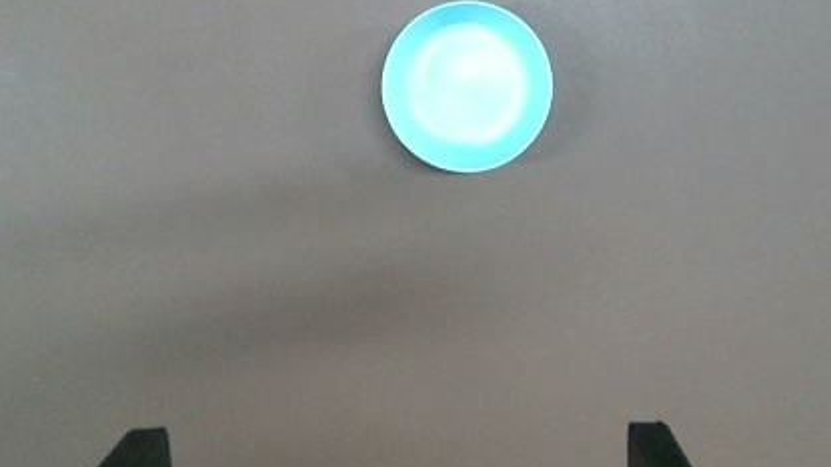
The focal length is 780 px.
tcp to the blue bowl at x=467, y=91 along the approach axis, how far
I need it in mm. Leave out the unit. 429
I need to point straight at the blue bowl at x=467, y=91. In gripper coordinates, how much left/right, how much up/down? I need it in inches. right by 1.1, up by 2.3
